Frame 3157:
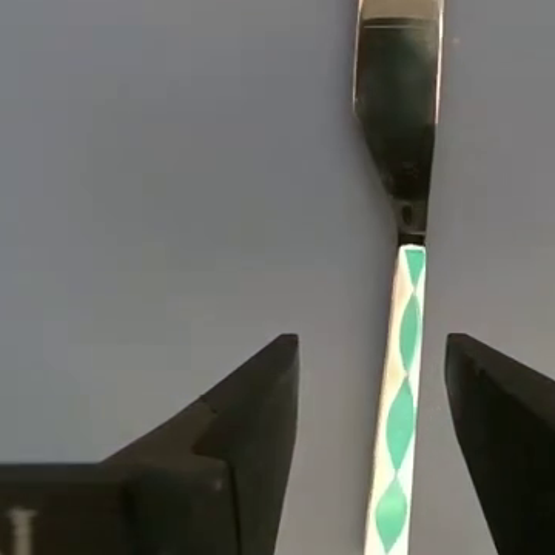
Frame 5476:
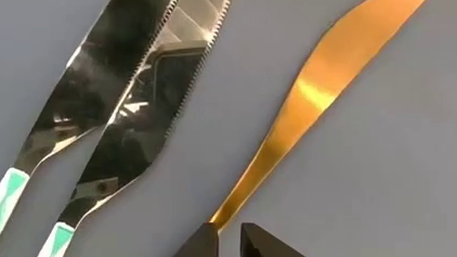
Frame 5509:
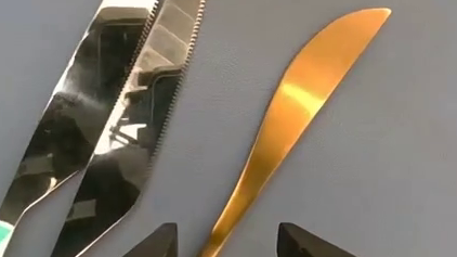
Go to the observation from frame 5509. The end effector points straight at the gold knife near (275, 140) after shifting 0.5 inches right and 1.1 inches up.
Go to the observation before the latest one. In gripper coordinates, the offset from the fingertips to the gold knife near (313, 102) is 1.0 inches right, 1.6 inches up and 0.7 inches forward.
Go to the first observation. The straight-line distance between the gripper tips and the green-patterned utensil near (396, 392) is 1.4 inches.
